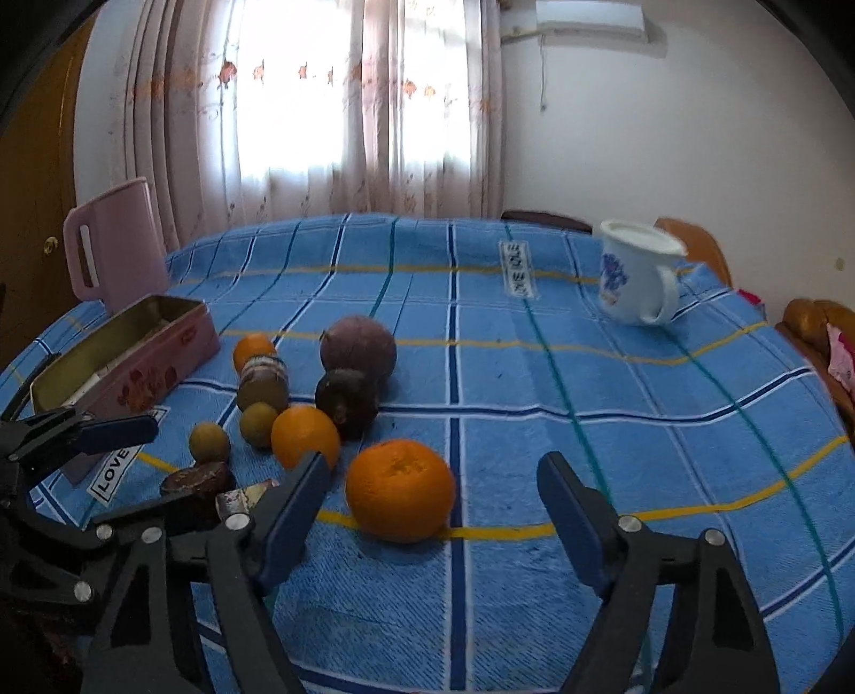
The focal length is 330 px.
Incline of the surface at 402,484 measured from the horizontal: 18°
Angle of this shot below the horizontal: 32°
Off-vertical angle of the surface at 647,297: 10°
